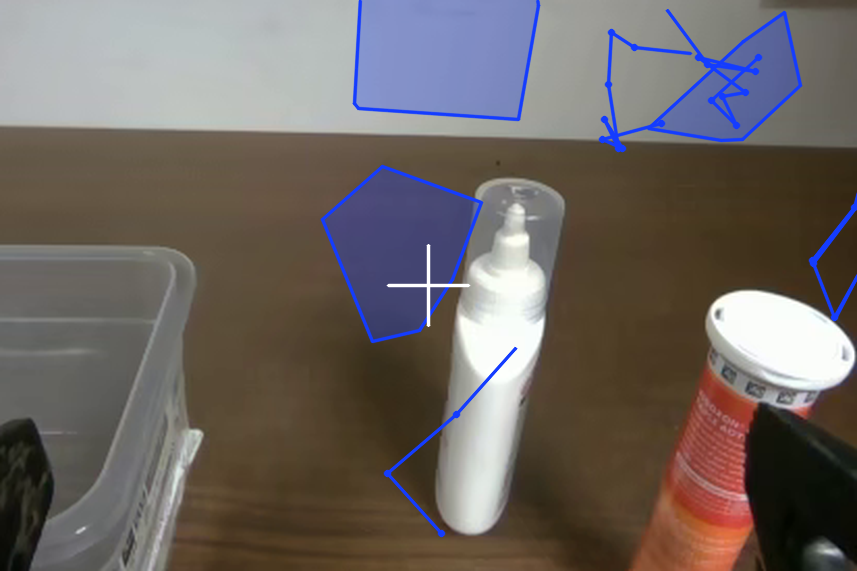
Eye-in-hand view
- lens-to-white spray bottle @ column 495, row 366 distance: 23 centimetres.
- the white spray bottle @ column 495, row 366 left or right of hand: Right.
